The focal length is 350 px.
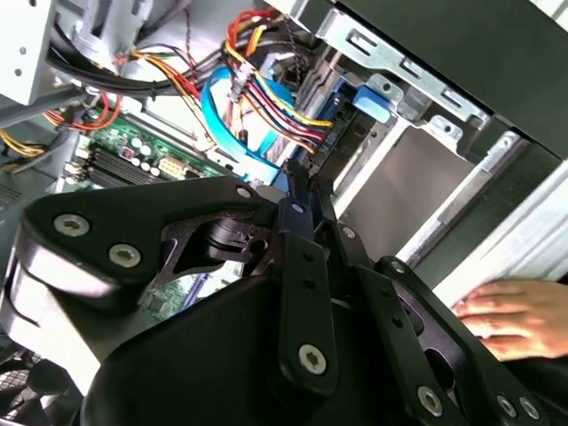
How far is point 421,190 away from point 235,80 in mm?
146

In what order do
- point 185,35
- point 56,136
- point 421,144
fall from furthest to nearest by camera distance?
1. point 56,136
2. point 185,35
3. point 421,144

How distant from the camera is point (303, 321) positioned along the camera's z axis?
7.1 centimetres

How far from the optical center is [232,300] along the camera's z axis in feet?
0.258

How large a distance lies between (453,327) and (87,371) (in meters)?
0.092

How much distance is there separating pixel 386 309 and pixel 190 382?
0.050 m

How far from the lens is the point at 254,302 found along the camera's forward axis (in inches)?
3.18

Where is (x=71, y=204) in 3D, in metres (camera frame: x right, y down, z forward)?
(-0.045, -0.001, 0.074)

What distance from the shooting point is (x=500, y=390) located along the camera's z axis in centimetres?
8.2

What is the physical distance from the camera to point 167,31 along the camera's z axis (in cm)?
28.3

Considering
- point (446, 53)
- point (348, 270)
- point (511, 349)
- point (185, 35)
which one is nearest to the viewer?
point (348, 270)

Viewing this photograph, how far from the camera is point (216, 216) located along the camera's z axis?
0.102 m

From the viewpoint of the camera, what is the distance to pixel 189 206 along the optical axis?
0.092 meters

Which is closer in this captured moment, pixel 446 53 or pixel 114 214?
pixel 114 214

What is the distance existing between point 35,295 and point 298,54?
22.2cm

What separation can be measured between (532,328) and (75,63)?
0.473 metres

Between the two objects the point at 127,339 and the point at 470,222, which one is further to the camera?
the point at 470,222

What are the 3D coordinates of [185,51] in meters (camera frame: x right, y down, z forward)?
(-0.081, -0.133, 0.290)

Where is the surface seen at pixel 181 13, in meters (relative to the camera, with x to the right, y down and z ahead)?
(-0.081, -0.158, 0.279)

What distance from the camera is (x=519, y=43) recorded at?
0.134 meters

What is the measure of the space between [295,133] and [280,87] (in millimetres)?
59

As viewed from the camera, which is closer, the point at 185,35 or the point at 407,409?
the point at 407,409

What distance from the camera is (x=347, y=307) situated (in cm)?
9.4
